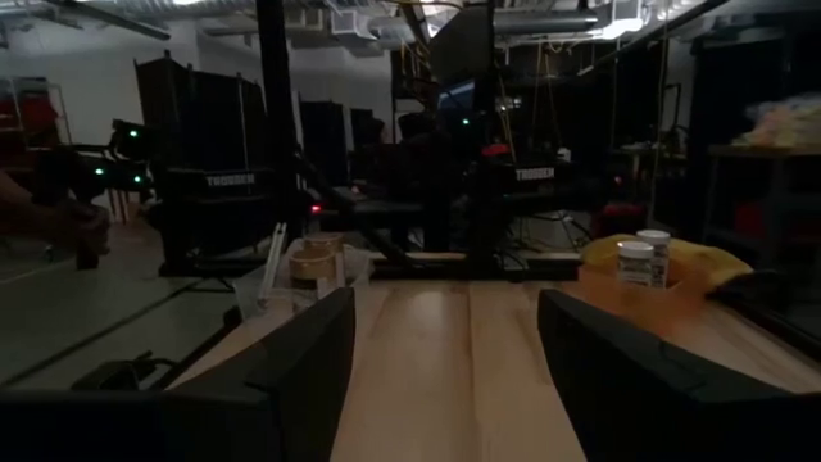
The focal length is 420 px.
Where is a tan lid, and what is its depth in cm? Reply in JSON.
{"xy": [312, 262], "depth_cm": 51.8}
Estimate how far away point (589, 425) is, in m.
0.082
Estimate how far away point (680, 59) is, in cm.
436.0
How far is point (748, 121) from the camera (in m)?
2.782
